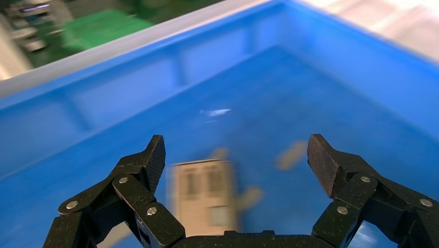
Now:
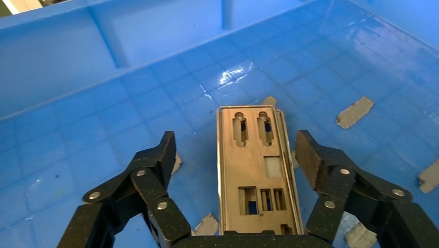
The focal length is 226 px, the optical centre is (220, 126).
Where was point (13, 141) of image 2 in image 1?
out of view
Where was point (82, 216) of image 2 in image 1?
on the gripper
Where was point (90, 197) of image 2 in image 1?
on the gripper
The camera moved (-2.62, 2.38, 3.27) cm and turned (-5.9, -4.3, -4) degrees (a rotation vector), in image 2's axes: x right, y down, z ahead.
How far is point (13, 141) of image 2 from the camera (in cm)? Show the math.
Same point in image 1: out of view, so can't triangulate
Depth ~ 21.9 cm
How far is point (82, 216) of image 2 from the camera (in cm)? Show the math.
Same point in image 1: it moves with the camera, so can't triangulate
Depth ~ 8.7 cm
